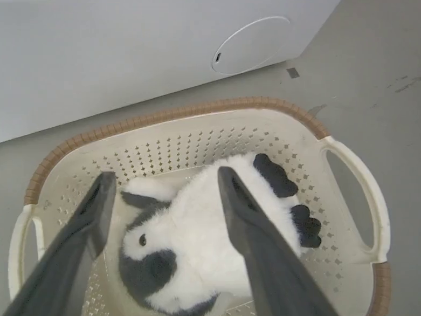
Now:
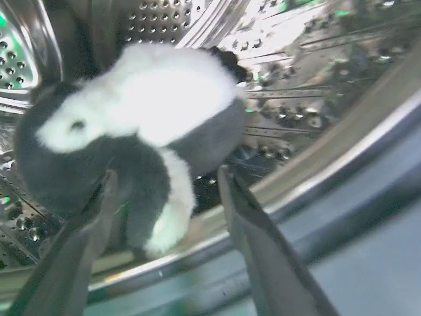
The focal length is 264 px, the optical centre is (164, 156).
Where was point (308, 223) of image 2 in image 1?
out of view
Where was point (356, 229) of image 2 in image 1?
out of view
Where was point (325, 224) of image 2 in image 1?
out of view
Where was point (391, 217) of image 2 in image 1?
out of view
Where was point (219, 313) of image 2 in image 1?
out of view
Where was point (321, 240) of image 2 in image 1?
out of view
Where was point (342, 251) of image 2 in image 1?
out of view
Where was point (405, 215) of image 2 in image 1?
out of view
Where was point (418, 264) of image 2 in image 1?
out of view
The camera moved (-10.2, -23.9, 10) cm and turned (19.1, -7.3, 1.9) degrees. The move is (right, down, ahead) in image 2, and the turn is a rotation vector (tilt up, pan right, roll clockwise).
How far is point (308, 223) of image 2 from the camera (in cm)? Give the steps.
In image 1: out of view, so can't triangulate
Depth ≈ 13.1 cm
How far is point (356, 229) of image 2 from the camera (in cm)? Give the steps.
In image 1: out of view, so can't triangulate
Depth ≈ 11.9 cm
